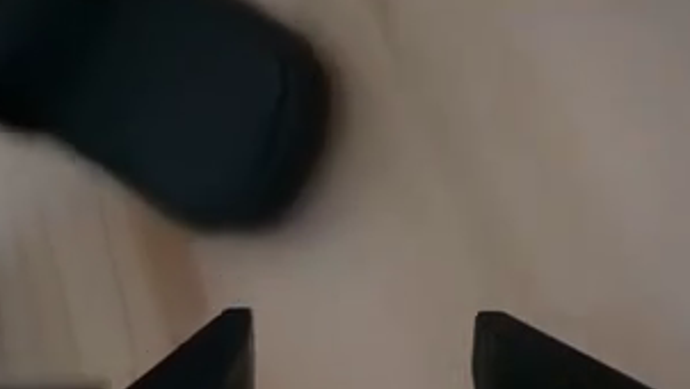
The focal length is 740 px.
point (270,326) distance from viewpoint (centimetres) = 28
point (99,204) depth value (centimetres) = 34
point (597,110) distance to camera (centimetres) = 23
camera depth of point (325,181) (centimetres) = 27
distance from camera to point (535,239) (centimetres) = 23
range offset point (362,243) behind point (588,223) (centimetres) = 4
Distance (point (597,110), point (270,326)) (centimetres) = 14
